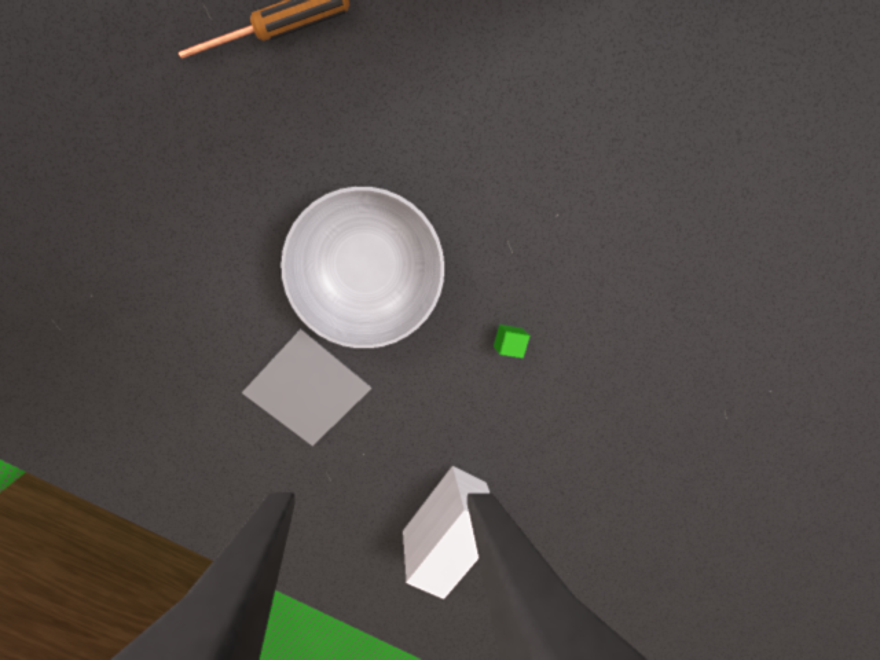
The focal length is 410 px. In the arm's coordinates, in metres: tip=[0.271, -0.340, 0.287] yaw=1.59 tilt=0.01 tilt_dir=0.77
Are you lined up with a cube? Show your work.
Cube: pixel (512, 341)
Going straight down, the gripper lands at: (379, 271)
Gap right in the picture ≈ 0.133 m
Gap up in the picture ≈ -0.066 m
Picture right, in the arm's axes = (cos(yaw), sin(yaw)) = (cos(1.59), sin(1.59)) = (-0.019, 1.000)
Picture up, in the arm's axes = (-sin(yaw), cos(yaw)) = (-1.000, -0.019)
Move = gap right × picture right + gap up × picture up = 0.133 × (-0.019, 1.000) + (-0.066) × (-1.000, -0.019) = (0.063, 0.134) m
Goal = tip + move = (0.271, -0.340) + (0.063, 0.134) = (0.334, -0.206) m
Distance to move = √(0.063² + 0.134²) = 0.148 m
Lined up (within 0.02 m)? 0.148 ≥ 0.02, so no
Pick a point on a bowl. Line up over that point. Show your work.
Bowl: pixel (362, 267)
Going straight down, the gripper lands at: (379, 271)
Gap right in the picture ≈ -0.018 m
Gap up in the picture ≈ 0.004 m
Picture right, in the arm's axes = (cos(yaw), sin(yaw)) = (cos(1.59), sin(1.59)) = (-0.019, 1.000)
Picture up, in the arm's axes = (-sin(yaw), cos(yaw)) = (-1.000, -0.019)
Move = gap right × picture right + gap up × picture up = -0.018 × (-0.019, 1.000) + 0.004 × (-1.000, -0.019) = (-0.004, -0.018) m
Goal = tip + move = (0.271, -0.340) + (-0.004, -0.018) = (0.267, -0.358) m
Distance to move = √((-0.004)² + (-0.018)²) = 0.018 m
Lined up before moving (within 0.02 m)? 0.018 < 0.02, so yes
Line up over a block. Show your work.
Block: pixel (442, 535)
Going straight down, the gripper lands at: (379, 271)
Gap right in the picture ≈ 0.068 m
Gap up in the picture ≈ -0.268 m
Picture right, in the arm's axes = (cos(yaw), sin(yaw)) = (cos(1.59), sin(1.59)) = (-0.019, 1.000)
Picture up, in the arm's axes = (-sin(yaw), cos(yaw)) = (-1.000, -0.019)
Move = gap right × picture right + gap up × picture up = 0.068 × (-0.019, 1.000) + (-0.268) × (-1.000, -0.019) = (0.267, 0.073) m
Goal = tip + move = (0.271, -0.340) + (0.267, 0.073) = (0.538, -0.267) m
Distance to move = √(0.267² + 0.073²) = 0.277 m
Lined up before moving (within 0.02 m)? 0.277 ≥ 0.02, so no
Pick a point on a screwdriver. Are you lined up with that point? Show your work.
Screwdriver: pixel (279, 21)
Going straight down, the gripper lands at: (379, 271)
Gap right in the picture ≈ -0.081 m
Gap up in the picture ≈ 0.202 m
Picture right, in the arm's axes = (cos(yaw), sin(yaw)) = (cos(1.59), sin(1.59)) = (-0.019, 1.000)
Picture up, in the arm's axes = (-sin(yaw), cos(yaw)) = (-1.000, -0.019)
Move = gap right × picture right + gap up × picture up = -0.081 × (-0.019, 1.000) + 0.202 × (-1.000, -0.019) = (-0.200, -0.085) m
Goal = tip + move = (0.271, -0.340) + (-0.200, -0.085) = (0.071, -0.425) m
Distance to move = √((-0.200)² + (-0.085)²) = 0.217 m
Lined up (within 0.02 m)? 0.217 ≥ 0.02, so no
